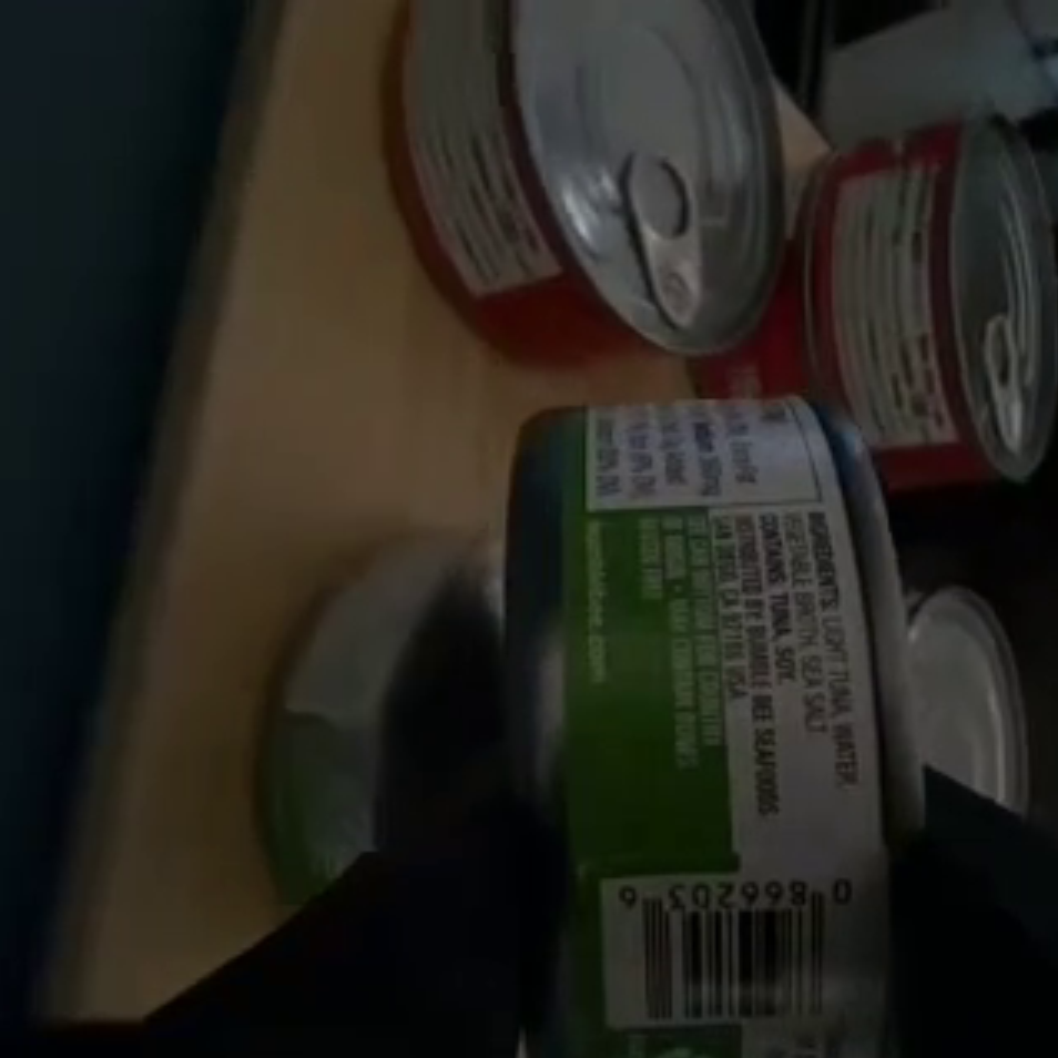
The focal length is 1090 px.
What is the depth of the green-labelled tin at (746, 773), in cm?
8.3
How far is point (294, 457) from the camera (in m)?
0.18
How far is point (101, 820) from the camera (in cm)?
15.5
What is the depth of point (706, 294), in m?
0.21
